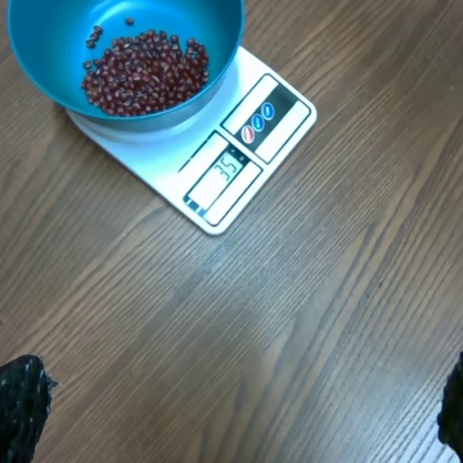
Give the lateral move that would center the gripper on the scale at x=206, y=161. The horizontal offset in the image from the tool tip to the scale is 4.0 cm to the left.
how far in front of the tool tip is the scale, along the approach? The fingertips would draw even with the scale after a forward move of 28.2 cm.
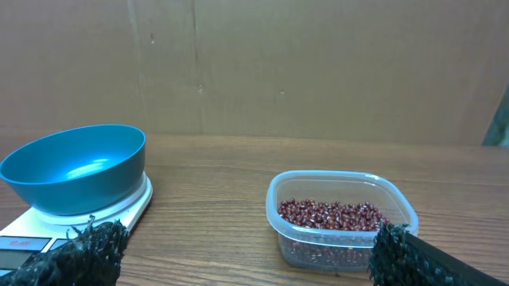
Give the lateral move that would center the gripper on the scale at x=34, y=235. The horizontal offset in the image from the tool tip to the scale is 26.6 cm to the left.
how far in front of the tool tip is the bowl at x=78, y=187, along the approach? The fingertips would draw even with the bowl at x=78, y=187 after a forward move of 16.9 cm.
